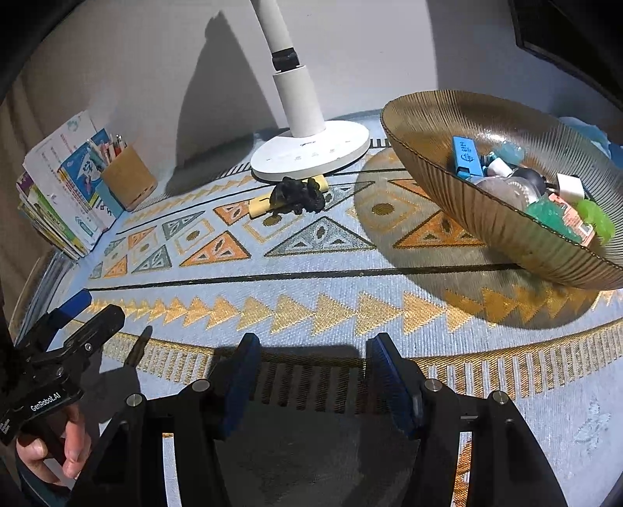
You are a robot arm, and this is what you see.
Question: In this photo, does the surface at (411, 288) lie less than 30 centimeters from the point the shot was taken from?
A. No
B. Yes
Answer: B.

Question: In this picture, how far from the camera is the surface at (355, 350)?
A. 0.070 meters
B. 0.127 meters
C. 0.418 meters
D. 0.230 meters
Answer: B.

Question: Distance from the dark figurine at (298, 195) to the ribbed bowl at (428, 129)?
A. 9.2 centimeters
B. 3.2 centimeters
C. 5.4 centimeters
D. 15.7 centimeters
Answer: D.

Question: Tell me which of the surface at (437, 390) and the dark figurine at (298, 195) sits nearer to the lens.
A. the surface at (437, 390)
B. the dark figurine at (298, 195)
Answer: A.

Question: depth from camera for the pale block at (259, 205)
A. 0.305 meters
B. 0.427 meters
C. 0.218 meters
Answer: C.

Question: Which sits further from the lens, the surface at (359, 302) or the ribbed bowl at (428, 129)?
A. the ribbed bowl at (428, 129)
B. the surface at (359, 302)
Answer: A.

